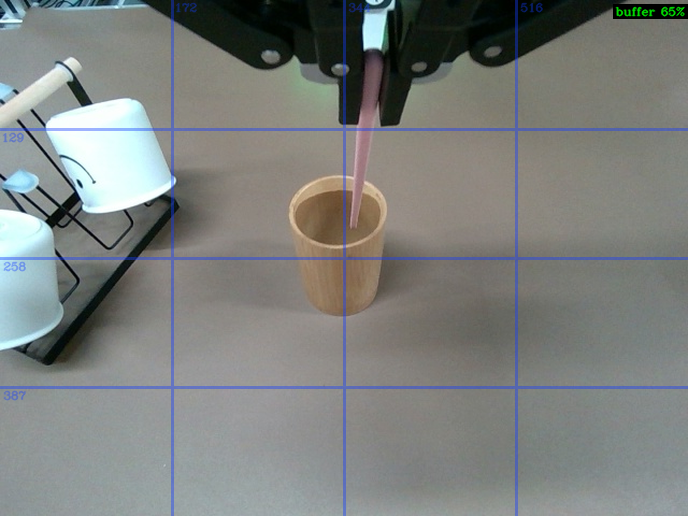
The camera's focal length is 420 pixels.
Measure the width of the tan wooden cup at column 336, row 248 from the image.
approximately 76mm
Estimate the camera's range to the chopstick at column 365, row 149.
approximately 186mm
